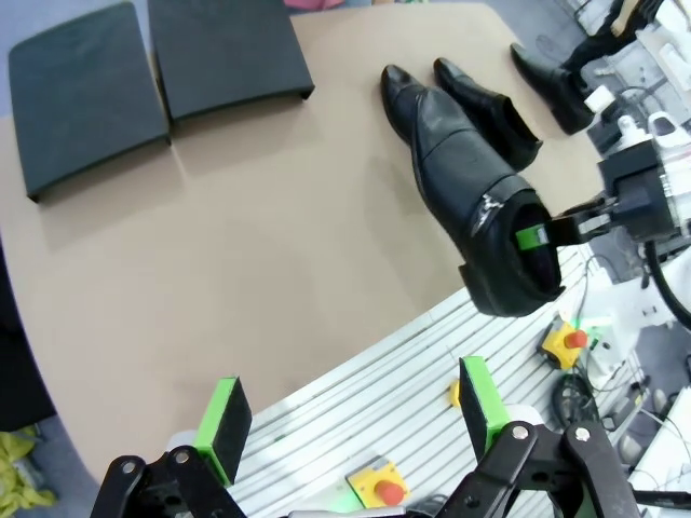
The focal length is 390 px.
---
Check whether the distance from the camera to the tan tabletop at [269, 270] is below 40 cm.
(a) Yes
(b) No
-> (b) No
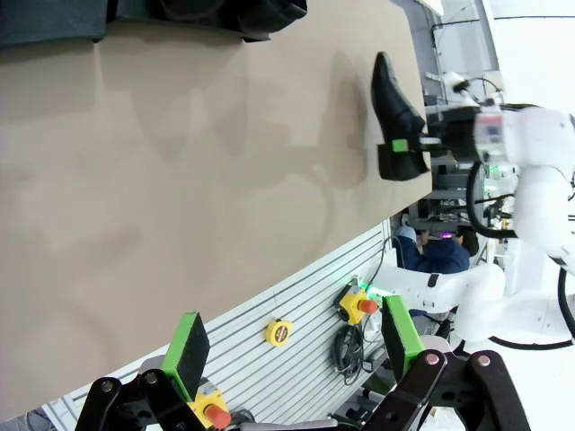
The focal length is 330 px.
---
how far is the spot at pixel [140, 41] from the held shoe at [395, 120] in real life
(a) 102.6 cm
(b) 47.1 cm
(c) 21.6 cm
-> (b) 47.1 cm
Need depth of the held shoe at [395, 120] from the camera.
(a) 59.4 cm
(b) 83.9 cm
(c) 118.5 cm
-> (a) 59.4 cm
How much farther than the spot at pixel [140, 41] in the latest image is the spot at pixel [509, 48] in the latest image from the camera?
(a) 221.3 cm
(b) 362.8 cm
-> (a) 221.3 cm
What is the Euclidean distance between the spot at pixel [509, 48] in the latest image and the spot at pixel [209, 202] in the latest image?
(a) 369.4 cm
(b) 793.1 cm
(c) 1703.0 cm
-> (a) 369.4 cm
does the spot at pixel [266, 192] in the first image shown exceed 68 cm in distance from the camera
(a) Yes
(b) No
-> (b) No
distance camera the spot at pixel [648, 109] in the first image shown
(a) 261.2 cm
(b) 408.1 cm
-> (a) 261.2 cm
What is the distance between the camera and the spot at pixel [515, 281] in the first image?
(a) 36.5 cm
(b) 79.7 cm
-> (a) 36.5 cm
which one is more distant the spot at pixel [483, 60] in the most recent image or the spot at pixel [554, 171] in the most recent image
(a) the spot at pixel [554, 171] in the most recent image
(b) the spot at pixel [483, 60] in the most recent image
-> (b) the spot at pixel [483, 60] in the most recent image
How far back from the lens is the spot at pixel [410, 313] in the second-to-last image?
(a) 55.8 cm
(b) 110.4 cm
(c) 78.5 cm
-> (a) 55.8 cm
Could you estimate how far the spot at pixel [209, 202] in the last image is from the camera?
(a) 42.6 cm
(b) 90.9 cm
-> (a) 42.6 cm
